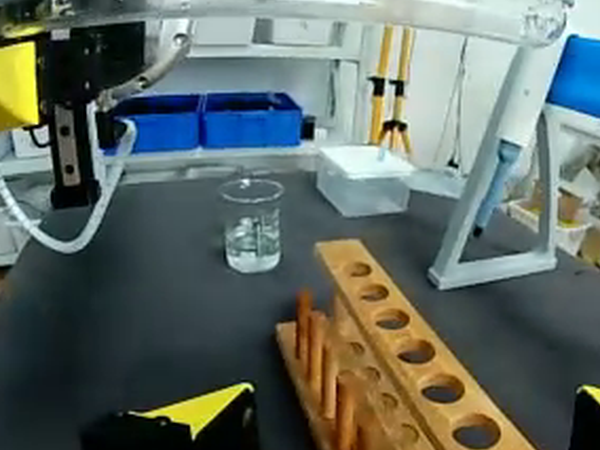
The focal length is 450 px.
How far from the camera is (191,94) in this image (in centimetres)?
219.5

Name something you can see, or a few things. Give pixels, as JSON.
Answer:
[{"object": "beaker", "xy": [252, 222]}]

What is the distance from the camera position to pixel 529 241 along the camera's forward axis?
53.1cm

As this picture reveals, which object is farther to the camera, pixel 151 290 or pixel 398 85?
pixel 398 85

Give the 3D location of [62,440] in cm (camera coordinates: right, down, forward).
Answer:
(-17.7, 14.2, 25.4)

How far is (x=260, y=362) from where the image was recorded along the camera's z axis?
13.37 inches

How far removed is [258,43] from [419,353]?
1716mm

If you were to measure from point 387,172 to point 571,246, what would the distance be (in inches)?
74.23

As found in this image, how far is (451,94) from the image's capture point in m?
2.544

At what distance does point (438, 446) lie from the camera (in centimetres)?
16.4

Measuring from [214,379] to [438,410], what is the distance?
192 mm

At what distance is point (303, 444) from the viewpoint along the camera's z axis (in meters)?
0.263

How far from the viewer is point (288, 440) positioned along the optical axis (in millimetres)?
266

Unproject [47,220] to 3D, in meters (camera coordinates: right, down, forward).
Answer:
(-0.381, -0.008, 0.585)

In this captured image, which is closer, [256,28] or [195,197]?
[195,197]

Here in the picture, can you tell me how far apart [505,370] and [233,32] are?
163.3 cm

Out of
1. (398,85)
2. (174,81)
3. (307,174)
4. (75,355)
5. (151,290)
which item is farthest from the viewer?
(174,81)

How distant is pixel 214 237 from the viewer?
54.2 centimetres
